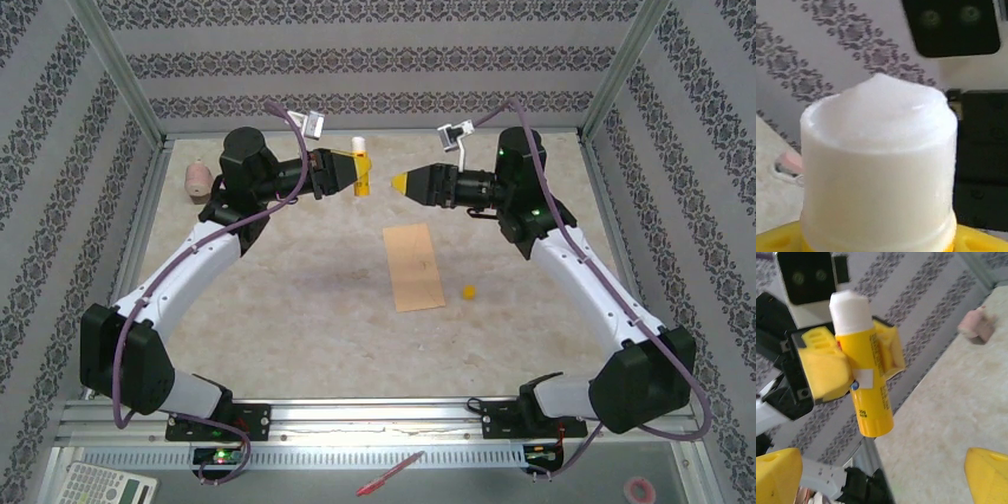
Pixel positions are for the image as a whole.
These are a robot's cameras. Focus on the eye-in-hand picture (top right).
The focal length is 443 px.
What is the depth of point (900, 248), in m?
0.063
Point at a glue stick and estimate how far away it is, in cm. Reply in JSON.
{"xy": [878, 207], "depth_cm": 6.1}
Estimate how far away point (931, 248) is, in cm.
6.5
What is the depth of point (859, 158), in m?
0.060
